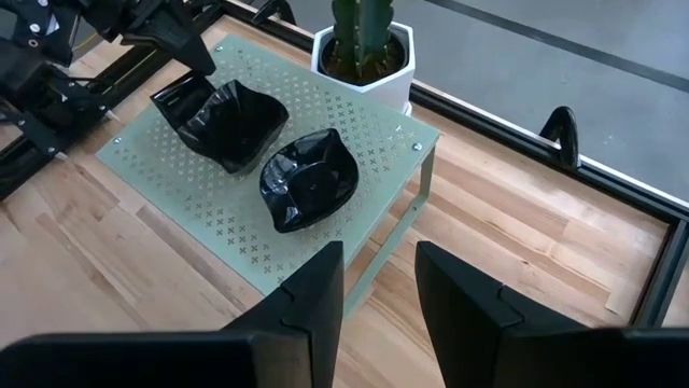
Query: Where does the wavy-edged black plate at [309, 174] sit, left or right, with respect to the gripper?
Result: left
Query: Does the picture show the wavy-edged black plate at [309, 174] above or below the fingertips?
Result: In the picture, the wavy-edged black plate at [309, 174] is above the fingertips.
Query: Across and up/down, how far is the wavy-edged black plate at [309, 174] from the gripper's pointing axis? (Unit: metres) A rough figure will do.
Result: You'd move 0.05 m to the left and 0.04 m down.
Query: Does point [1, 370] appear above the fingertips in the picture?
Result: No.
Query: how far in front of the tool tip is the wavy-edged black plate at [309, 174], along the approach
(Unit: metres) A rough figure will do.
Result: 0.21 m in the pointing direction.
